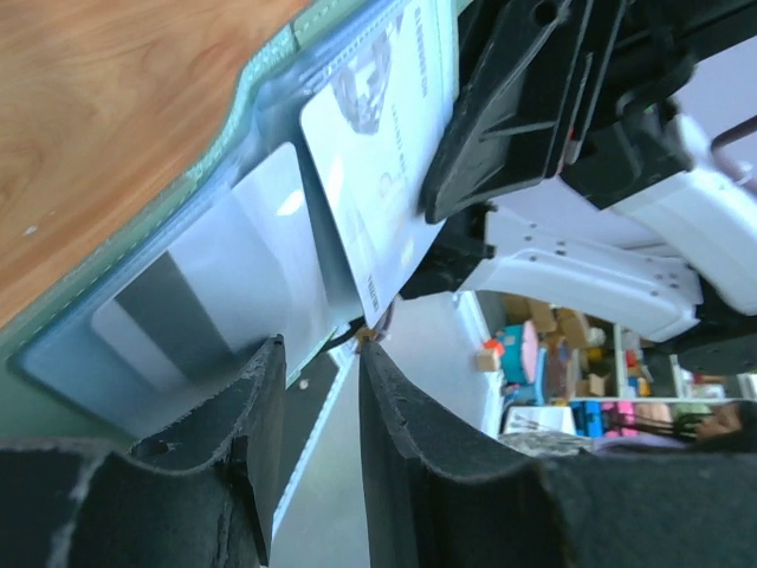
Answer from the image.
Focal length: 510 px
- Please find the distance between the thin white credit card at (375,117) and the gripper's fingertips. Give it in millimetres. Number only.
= 66
